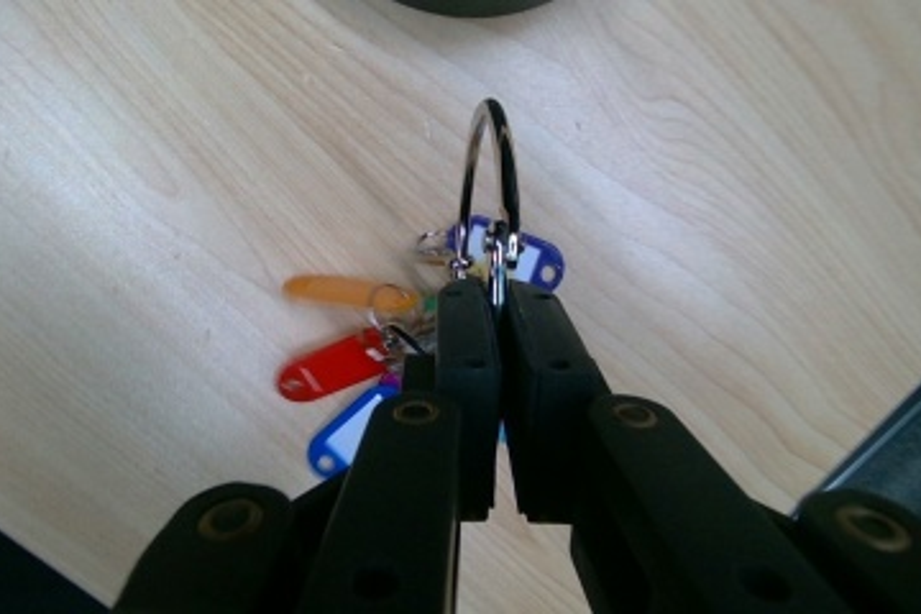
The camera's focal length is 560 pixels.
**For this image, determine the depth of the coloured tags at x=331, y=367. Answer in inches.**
8 inches

